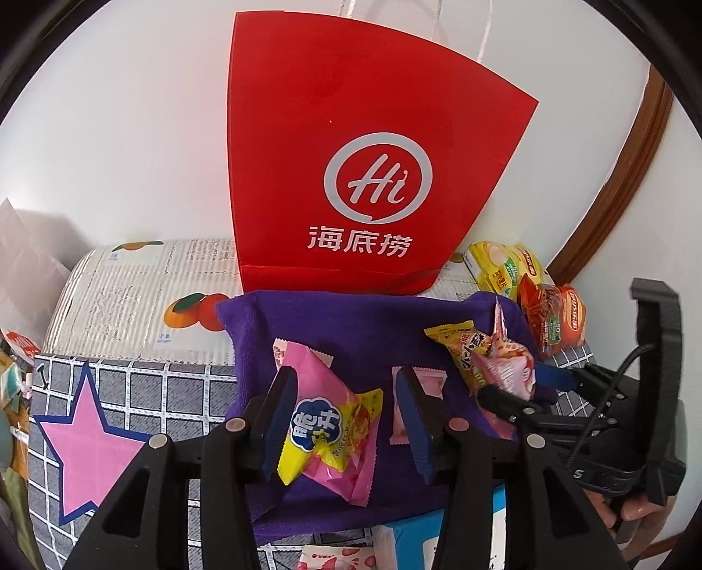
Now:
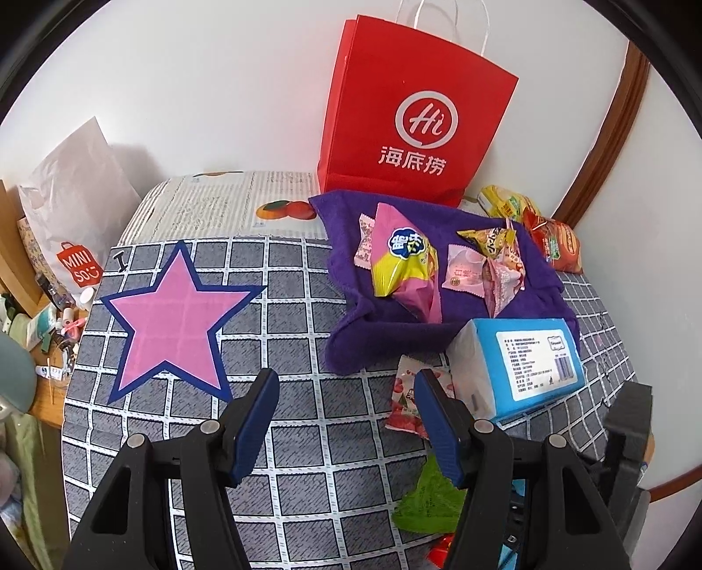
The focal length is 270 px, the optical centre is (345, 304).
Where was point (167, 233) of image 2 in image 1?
[79, 342]
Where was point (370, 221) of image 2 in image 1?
[285, 349]
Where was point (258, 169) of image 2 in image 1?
[179, 237]
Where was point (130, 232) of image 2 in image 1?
[52, 332]
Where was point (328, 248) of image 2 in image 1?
[236, 382]
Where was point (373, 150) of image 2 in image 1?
[297, 232]
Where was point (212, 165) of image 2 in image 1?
[133, 231]
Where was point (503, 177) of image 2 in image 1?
[499, 224]
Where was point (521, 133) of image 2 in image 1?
[526, 169]
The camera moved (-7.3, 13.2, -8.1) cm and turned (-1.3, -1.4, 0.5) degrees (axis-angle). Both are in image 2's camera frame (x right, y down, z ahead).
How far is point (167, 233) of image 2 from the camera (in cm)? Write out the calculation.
Match in image 1: (79, 342)
Lens distortion: too large to triangulate
Estimated depth ≈ 28.3 cm
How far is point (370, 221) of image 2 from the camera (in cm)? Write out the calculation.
Match in image 1: (285, 349)
Lens distortion: small
Corrected for the turn = (285, 349) rotated by (1.3, 1.4, -0.5) degrees = (292, 343)
Parallax in y = 343 - 221 = 122 px
Pixels from centre = 343 - 304 = 39 px
Depth = (focal length · move down - pixels from centre · move ahead) / parallax = (270 · 13.2 - 39 · (-8.1)) / 122 = (3564 - (-315.9)) / 122 = 3879.9 / 122 = 31.8 cm
